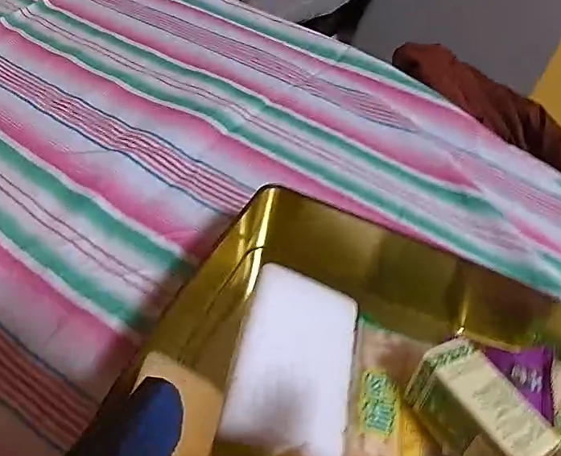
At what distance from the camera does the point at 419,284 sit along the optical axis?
275 millimetres

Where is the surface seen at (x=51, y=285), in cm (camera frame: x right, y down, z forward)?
(-13.0, 3.1, 25.6)

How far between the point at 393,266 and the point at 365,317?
1.40 inches

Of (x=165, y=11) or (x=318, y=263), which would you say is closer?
(x=318, y=263)

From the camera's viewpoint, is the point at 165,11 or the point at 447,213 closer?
the point at 447,213

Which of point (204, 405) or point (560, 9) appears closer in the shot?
point (204, 405)

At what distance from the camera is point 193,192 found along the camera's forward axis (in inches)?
12.95

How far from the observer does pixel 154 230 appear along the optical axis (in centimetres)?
30.0

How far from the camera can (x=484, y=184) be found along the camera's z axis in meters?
0.39

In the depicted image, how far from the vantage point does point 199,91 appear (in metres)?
0.41

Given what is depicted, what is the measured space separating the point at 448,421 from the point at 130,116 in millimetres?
311

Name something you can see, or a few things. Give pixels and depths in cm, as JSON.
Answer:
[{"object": "green box", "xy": [485, 417], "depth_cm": 18.1}, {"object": "gold tin", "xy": [312, 228], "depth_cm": 27.9}, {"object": "white block", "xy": [288, 365], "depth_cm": 21.9}, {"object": "striped counter", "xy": [71, 155], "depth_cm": 32.9}]

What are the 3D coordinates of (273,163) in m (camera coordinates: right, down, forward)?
(-0.006, -0.047, 0.365)

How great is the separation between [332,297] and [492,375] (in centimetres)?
9.1

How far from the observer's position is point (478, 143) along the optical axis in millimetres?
429

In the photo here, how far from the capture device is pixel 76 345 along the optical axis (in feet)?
0.77

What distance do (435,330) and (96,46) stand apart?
1.296ft

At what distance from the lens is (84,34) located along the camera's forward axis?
1.475ft
